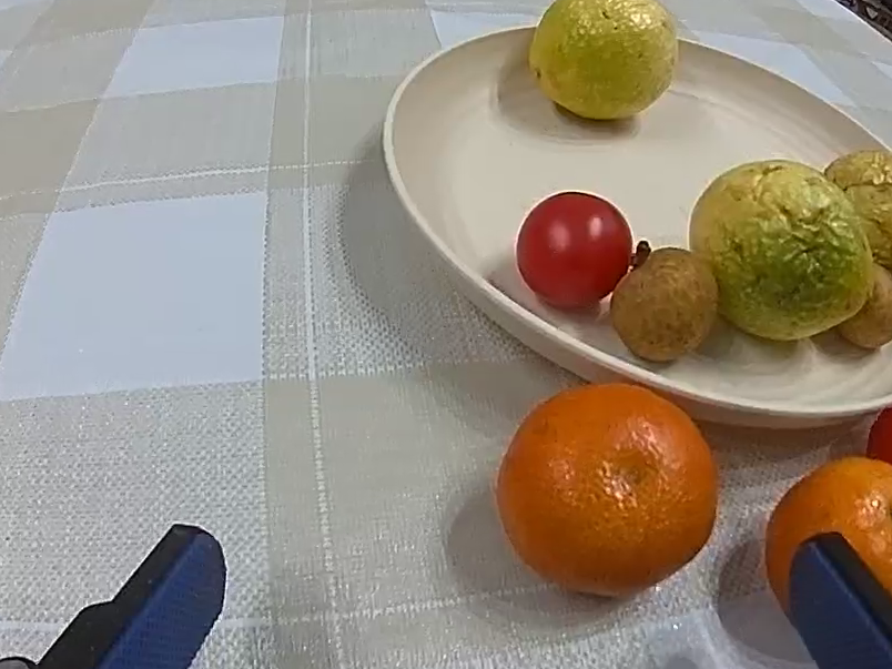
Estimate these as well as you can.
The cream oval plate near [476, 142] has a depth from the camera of 25 cm.
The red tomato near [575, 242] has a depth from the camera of 18 cm.
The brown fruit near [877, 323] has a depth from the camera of 20 cm.
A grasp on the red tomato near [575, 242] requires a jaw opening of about 3 cm.
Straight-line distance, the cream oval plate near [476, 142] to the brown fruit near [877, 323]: 16 cm.
